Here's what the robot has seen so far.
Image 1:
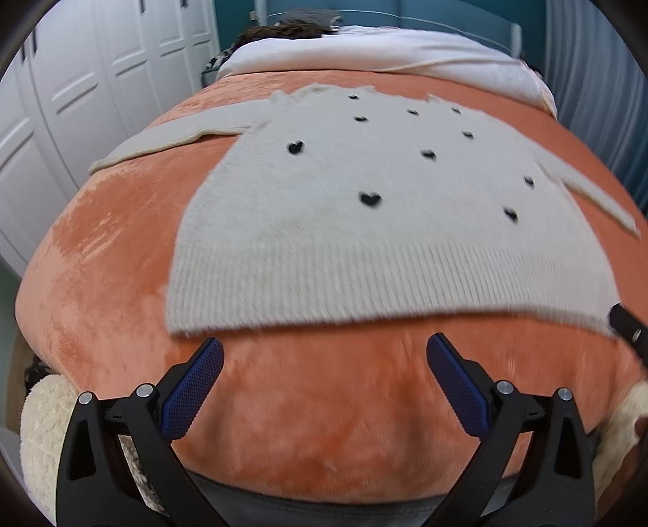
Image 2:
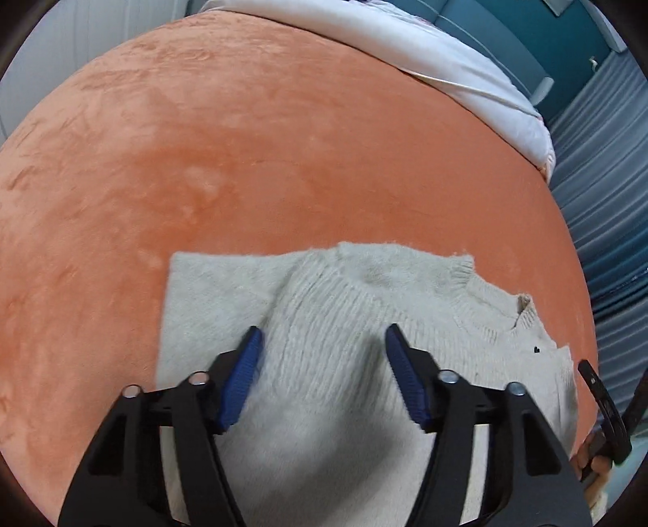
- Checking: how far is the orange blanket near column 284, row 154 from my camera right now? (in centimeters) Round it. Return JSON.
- {"estimate_cm": 21}
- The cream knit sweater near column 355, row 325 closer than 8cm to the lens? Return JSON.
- {"estimate": false}
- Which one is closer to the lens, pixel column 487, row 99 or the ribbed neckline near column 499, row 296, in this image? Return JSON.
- {"estimate": "ribbed neckline near column 499, row 296"}
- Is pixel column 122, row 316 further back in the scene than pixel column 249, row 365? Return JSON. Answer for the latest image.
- {"estimate": true}
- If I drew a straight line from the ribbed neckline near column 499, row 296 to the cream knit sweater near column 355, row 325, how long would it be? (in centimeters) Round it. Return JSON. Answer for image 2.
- {"estimate_cm": 20}
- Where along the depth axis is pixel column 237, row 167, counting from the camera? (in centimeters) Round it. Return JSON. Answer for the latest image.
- {"estimate_cm": 18}
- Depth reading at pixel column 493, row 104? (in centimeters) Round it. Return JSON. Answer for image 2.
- {"estimate_cm": 63}
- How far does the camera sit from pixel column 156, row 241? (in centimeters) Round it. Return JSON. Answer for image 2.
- {"estimate_cm": 14}
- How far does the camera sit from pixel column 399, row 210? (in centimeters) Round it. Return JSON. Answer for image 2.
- {"estimate_cm": 24}
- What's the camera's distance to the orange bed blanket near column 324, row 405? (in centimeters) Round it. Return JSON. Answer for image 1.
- {"estimate_cm": 13}
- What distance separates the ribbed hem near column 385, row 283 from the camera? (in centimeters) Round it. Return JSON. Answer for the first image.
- {"estimate_cm": 16}
